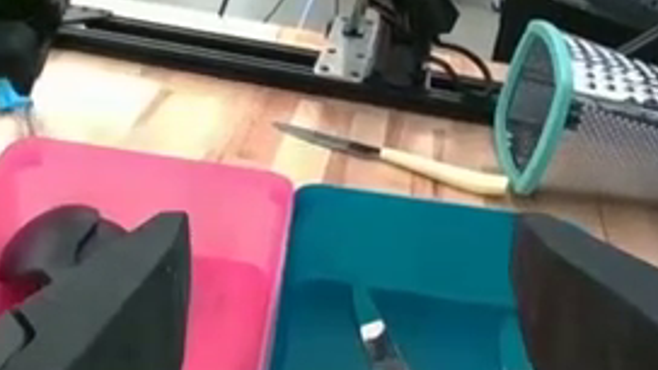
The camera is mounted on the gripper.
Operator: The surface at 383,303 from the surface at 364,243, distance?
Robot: ~4.1 centimeters
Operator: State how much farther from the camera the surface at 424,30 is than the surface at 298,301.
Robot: 24.4 centimeters farther.
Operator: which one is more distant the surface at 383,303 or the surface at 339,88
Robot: That's the surface at 339,88.
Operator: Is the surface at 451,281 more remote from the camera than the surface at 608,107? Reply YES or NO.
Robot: NO
